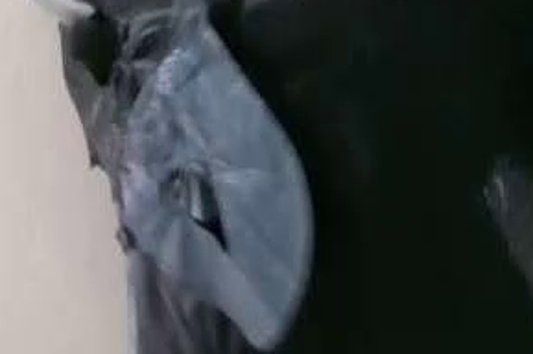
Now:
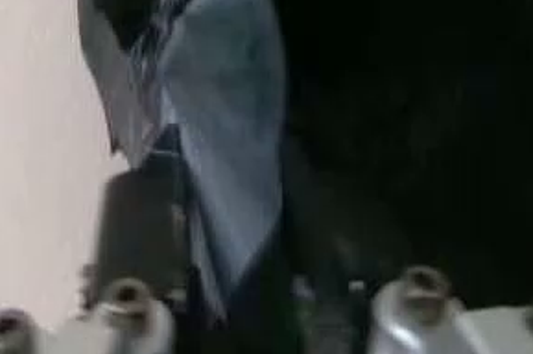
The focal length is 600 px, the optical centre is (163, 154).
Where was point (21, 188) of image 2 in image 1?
[13, 200]
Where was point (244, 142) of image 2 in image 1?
[190, 162]
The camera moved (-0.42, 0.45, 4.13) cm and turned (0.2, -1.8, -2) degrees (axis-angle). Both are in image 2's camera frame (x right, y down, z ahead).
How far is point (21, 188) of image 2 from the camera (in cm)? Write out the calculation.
In image 1: (13, 200)
Lens distortion: small, but non-square pixels can throw off triangulation
Estimated depth ≈ 24.6 cm
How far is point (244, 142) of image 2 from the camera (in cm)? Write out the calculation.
In image 1: (190, 162)
Lens distortion: small
Corrected for the turn = (190, 162) rotated by (-0.2, 1.8, 2) degrees = (209, 165)
Parallax in x = 209 - 244 = -35 px
Pixels from centre = 209 - 163 = 46 px
Depth = (focal length * move right - pixels from centre * move ahead) / parallax = (600 * (-0.42) - 46 * 4.13) / (-35) = (-252 - 189.98) / (-35) = -441.98 / (-35) = 12.6 cm
